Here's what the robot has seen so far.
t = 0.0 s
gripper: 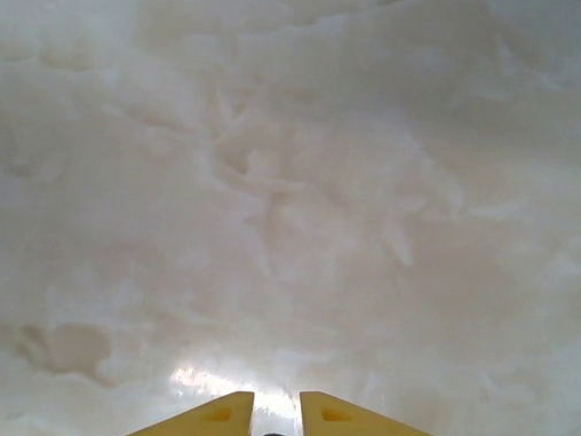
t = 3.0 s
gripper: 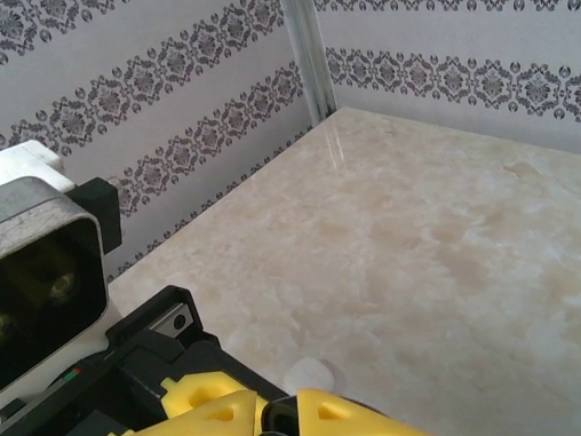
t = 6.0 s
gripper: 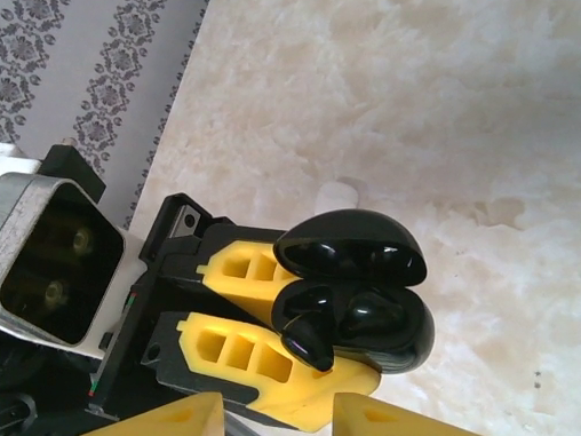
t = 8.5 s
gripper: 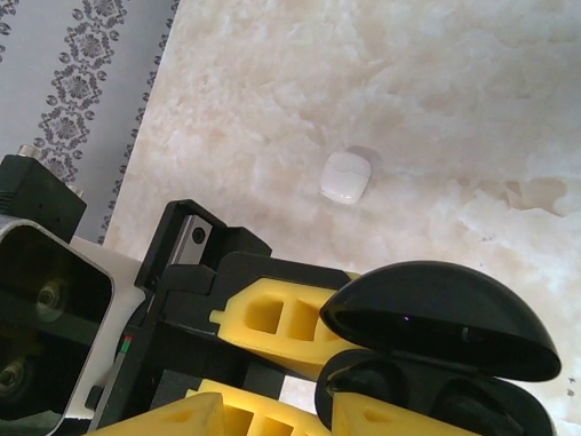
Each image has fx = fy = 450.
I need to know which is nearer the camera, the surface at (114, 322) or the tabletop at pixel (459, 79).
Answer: surface at (114, 322)
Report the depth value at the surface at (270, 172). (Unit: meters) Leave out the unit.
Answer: 0.486
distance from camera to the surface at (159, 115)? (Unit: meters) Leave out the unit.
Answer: 0.624
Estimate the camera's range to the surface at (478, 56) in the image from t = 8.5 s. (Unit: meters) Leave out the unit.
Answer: 0.379
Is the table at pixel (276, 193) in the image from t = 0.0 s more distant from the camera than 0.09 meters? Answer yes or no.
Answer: yes
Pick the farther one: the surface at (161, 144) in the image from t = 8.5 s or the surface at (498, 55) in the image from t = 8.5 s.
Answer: surface at (161, 144) in the image from t = 8.5 s
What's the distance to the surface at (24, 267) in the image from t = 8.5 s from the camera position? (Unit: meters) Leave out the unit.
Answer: 0.088
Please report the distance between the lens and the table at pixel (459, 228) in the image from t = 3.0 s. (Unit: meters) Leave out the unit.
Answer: 0.544
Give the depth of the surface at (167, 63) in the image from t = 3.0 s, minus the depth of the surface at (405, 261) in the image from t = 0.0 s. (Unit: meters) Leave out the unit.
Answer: 0.517
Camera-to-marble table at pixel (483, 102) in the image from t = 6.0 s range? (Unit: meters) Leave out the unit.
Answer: 0.417
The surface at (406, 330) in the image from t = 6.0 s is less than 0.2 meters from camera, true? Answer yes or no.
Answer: yes
